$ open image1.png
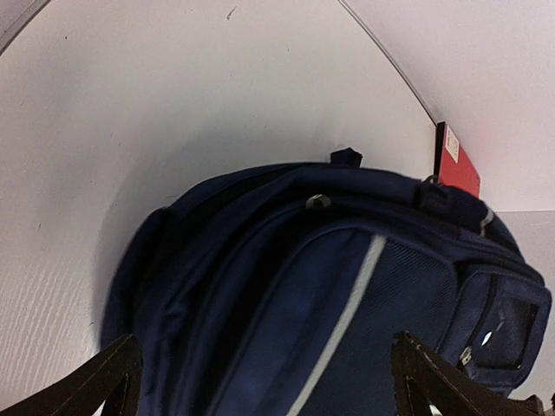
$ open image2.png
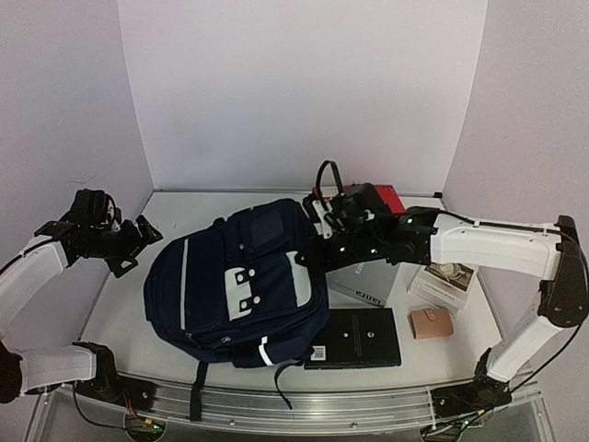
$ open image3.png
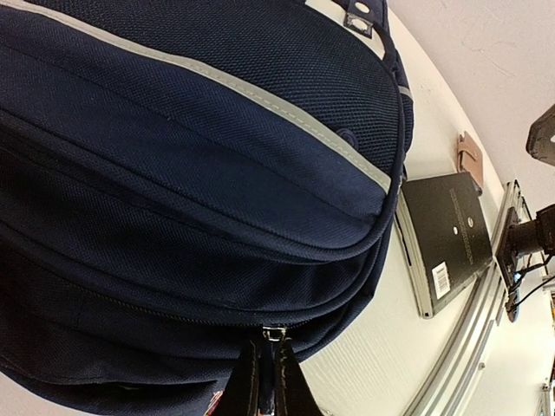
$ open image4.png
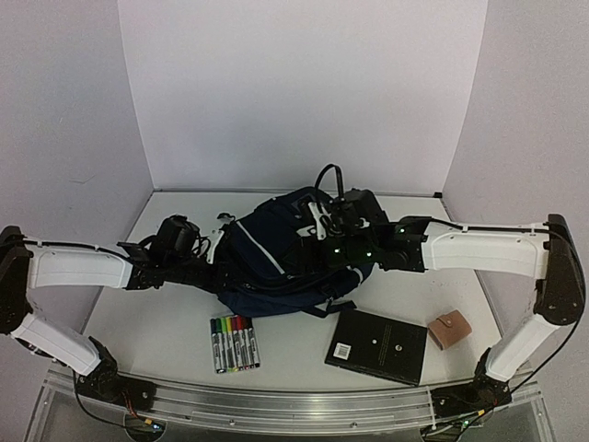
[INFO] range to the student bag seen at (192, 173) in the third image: 89 mm
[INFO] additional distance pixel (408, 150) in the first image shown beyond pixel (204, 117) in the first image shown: 213 mm
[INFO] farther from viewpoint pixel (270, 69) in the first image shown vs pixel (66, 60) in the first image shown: pixel (270, 69) in the first image shown
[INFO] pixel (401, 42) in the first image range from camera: 461 mm
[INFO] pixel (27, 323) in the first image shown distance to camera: 164 mm
